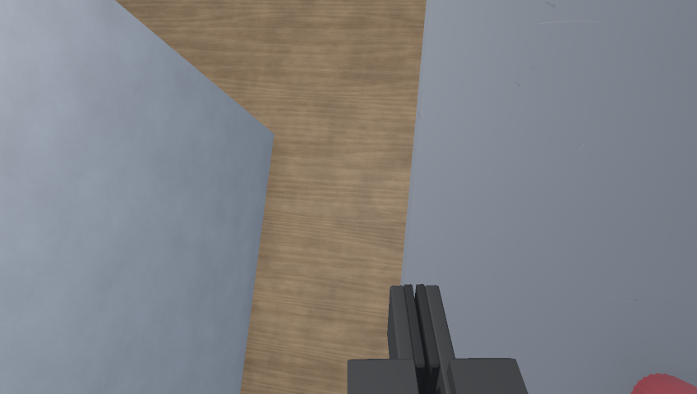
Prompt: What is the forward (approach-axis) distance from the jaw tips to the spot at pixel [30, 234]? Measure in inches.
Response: 9.3 inches

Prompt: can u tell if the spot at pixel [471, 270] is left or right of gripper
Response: right

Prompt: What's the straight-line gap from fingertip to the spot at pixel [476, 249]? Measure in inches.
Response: 3.7 inches

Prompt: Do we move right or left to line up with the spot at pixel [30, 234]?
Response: left

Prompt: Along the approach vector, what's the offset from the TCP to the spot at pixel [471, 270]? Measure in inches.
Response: 2.6 inches

